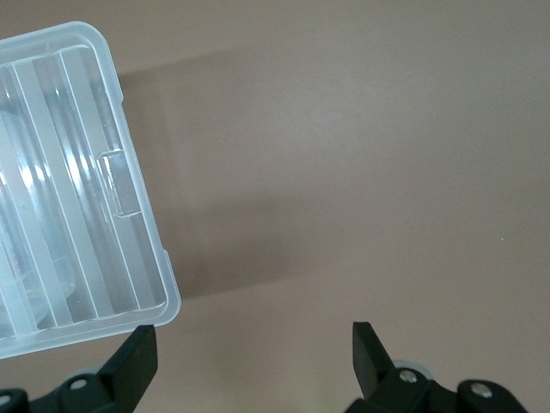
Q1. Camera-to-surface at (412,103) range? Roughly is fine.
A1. About 57 centimeters

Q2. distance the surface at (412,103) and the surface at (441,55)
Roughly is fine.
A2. About 9 centimeters

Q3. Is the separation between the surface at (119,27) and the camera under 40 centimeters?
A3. No

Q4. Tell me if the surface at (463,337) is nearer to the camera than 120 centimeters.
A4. Yes

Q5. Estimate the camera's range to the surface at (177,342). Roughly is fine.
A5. About 65 centimeters

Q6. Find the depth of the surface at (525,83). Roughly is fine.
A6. About 56 centimeters

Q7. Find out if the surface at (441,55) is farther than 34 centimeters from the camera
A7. Yes

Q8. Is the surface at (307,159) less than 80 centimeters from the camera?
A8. Yes

